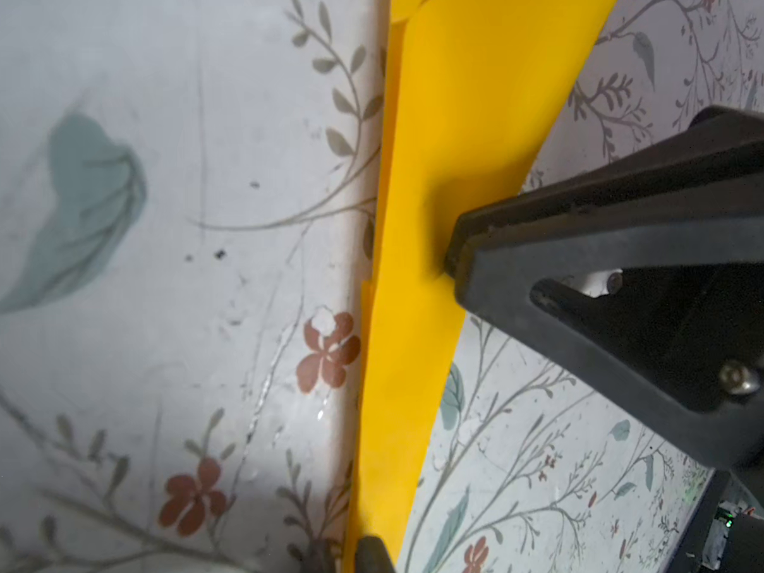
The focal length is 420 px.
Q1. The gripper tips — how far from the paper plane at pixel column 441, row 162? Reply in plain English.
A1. The separation between the fingertips and the paper plane at pixel column 441, row 162 measures 3.5 in.

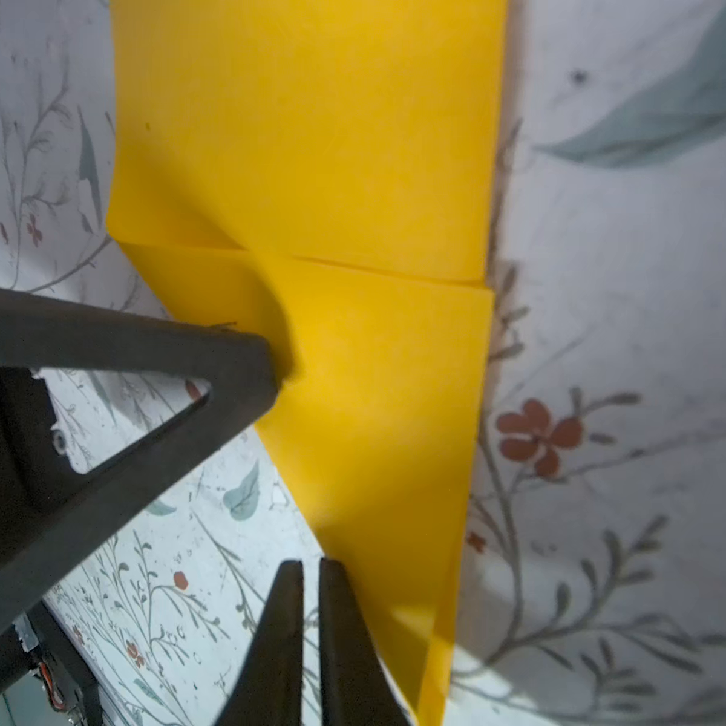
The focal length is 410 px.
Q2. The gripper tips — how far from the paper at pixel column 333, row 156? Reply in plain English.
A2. The separation between the fingertips and the paper at pixel column 333, row 156 measures 3.4 in.

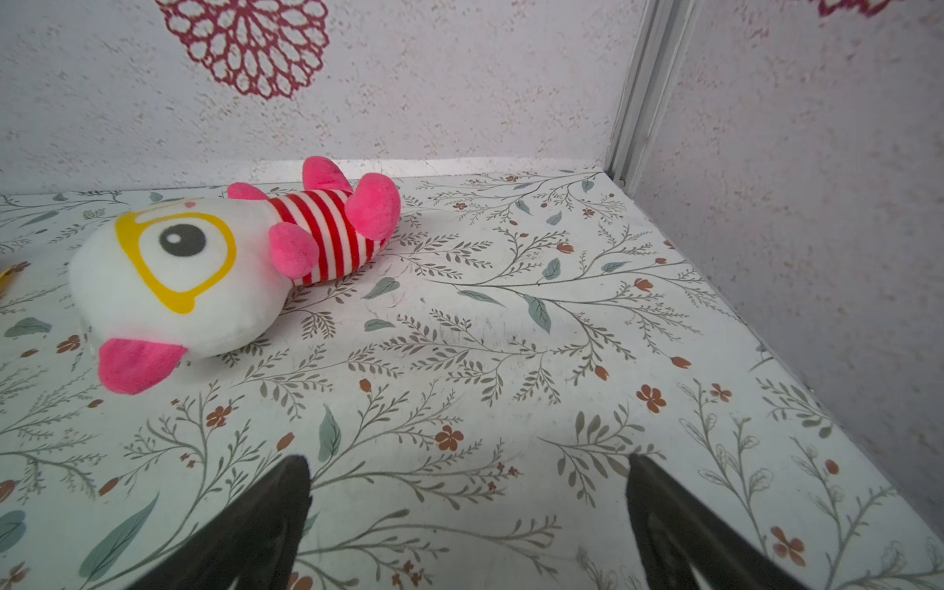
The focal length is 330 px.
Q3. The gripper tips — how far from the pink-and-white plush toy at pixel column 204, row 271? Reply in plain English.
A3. The separation between the fingertips and the pink-and-white plush toy at pixel column 204, row 271 measures 7.1 in.

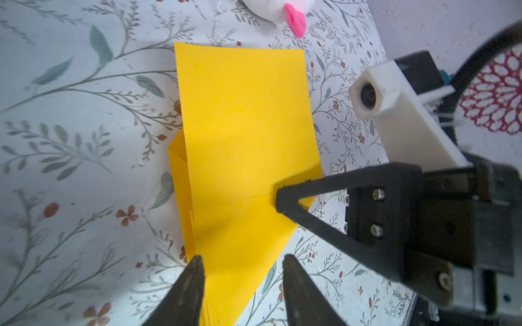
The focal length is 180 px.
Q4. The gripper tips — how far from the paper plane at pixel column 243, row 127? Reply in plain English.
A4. The separation between the fingertips and the paper plane at pixel column 243, row 127 measures 3.2 in.

